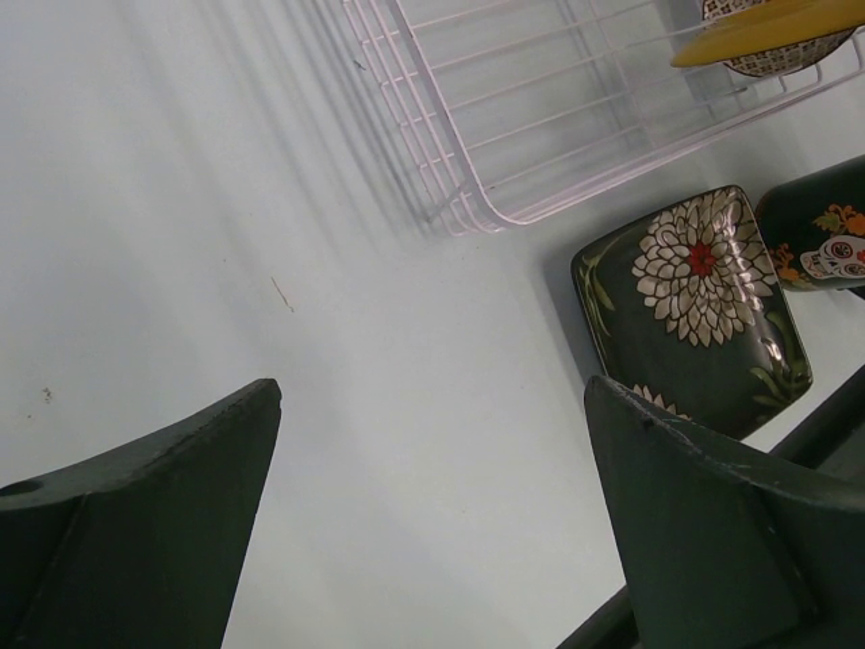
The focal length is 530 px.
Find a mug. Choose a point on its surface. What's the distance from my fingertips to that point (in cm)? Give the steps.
Where the fingertips would meet: pixel (430, 391), depth ≈ 14.9 cm
Mug: pixel (818, 237), depth ≈ 42.0 cm
Forward = object depth - fingertip depth = 42.0 - 14.9 = 27.1 cm
Right of the fingertips ≈ 30.8 cm
Down from the fingertips ≈ -9.1 cm
Straight-line distance = sqrt(forward^2 + right^2 + down^2) = sqrt(27.1^2 + 30.8^2 + (-9.1)^2) = 42.0 cm
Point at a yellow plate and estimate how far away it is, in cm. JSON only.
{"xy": [764, 33], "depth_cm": 31.3}
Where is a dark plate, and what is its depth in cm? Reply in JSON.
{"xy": [692, 304], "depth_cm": 43.5}
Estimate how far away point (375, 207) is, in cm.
35.8
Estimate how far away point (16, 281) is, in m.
0.289
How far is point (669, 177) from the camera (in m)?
0.443
